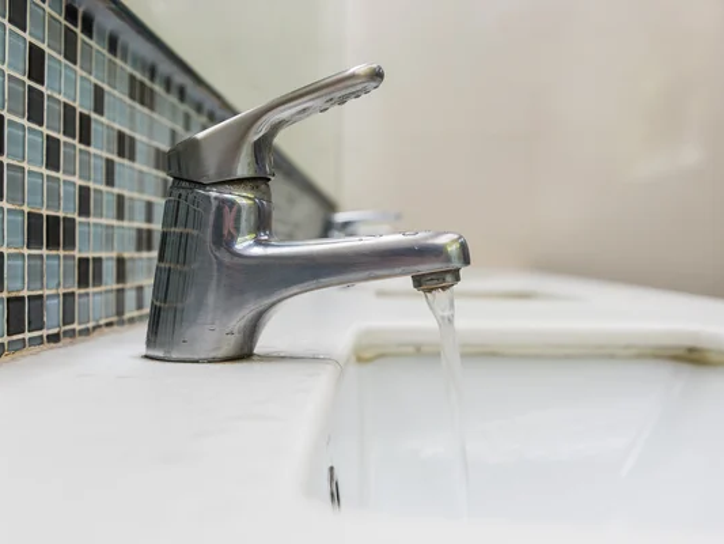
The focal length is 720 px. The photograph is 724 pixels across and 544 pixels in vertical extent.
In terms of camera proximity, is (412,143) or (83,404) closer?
(83,404)

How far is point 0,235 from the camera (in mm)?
345

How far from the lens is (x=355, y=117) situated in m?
2.00

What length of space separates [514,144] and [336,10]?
63 cm

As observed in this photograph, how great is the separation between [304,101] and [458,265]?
4.4 inches

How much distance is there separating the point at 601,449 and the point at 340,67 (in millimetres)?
1328

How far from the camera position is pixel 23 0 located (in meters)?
0.36

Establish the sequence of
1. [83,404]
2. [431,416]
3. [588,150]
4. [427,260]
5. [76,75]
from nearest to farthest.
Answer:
[83,404] → [427,260] → [76,75] → [431,416] → [588,150]

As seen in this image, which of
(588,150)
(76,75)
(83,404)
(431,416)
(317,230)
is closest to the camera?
(83,404)

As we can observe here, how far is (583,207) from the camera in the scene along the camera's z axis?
75.5 inches

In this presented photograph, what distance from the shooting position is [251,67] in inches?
32.6

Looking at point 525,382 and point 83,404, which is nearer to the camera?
point 83,404

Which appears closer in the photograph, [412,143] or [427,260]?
[427,260]

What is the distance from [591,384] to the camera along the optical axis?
0.53 metres

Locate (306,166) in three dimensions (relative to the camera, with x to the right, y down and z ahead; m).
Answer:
(-0.10, -0.18, 1.27)

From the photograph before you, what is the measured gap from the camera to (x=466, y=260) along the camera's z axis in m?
0.35

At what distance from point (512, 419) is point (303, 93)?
28 centimetres

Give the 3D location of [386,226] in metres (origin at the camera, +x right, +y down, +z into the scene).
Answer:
(0.06, -0.12, 1.86)

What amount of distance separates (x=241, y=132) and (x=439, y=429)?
248 mm

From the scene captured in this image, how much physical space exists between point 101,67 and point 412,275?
250 millimetres

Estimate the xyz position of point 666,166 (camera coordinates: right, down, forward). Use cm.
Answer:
(76, -26, 181)

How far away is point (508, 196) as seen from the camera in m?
1.96

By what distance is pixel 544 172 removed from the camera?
6.38 feet
